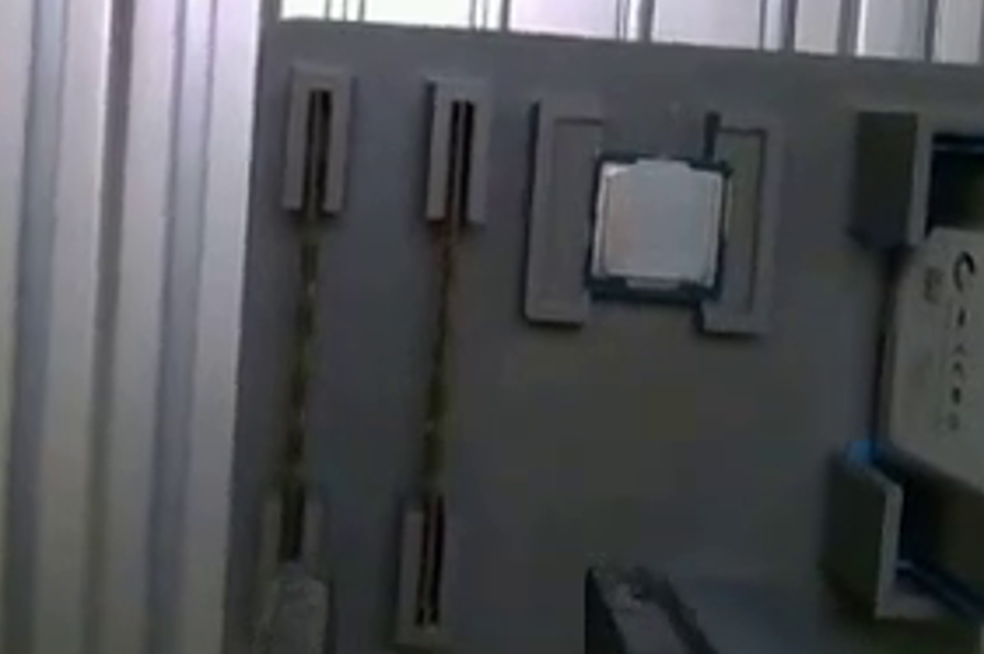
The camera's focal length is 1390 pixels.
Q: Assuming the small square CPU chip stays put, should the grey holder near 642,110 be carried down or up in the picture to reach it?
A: down
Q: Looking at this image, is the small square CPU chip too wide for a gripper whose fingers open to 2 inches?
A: no
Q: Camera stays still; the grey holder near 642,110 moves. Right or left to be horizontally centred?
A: left
